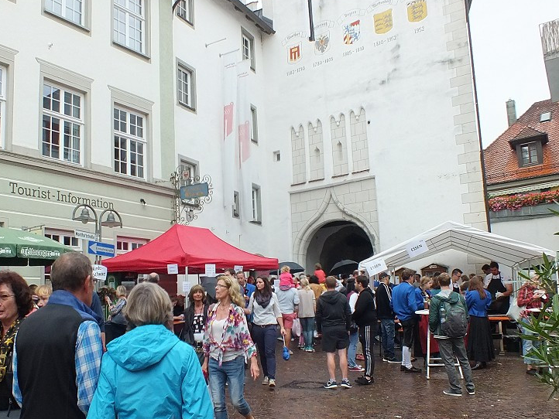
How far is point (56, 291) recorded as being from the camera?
110 inches

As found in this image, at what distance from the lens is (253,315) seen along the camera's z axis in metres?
8.81

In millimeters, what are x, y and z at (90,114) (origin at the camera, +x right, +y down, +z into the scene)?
(-5240, -2637, 15323)

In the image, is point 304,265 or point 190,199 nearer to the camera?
point 190,199

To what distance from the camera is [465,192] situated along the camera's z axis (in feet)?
66.0

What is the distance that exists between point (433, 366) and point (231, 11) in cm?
1696

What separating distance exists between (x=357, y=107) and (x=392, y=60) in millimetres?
2129

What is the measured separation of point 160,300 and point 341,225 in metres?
21.4

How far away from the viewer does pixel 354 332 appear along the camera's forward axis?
33.9 ft

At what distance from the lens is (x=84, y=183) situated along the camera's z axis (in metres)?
14.8

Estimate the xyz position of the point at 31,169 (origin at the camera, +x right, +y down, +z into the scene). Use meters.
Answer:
(-6.13, -0.99, 13.41)

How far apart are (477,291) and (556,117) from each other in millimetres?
23153

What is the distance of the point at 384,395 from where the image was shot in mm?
8255

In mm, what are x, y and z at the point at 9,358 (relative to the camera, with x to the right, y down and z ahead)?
(-1501, 829, 2957)

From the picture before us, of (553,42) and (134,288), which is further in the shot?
(553,42)

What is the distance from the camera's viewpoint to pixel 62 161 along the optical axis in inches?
559

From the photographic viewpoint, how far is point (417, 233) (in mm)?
20860

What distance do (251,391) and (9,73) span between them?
9.88m

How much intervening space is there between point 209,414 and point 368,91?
21.1 meters

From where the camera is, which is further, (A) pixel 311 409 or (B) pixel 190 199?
(B) pixel 190 199

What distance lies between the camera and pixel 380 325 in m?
12.1

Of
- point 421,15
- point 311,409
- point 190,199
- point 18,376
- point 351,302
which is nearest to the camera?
point 18,376

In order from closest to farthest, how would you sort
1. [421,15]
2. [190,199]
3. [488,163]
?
1. [190,199]
2. [421,15]
3. [488,163]
